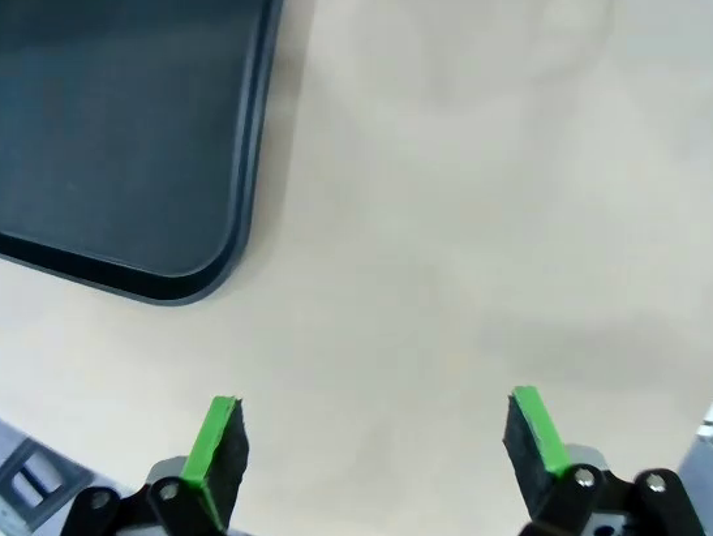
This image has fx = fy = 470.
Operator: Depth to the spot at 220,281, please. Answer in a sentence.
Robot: Measured from the camera, the spot at 220,281 is 24.5 centimeters away.
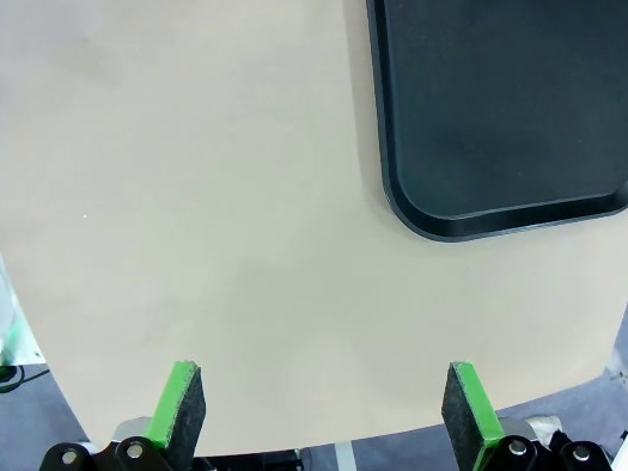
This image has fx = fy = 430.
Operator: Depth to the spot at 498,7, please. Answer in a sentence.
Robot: Measured from the camera, the spot at 498,7 is 25.6 centimeters away.
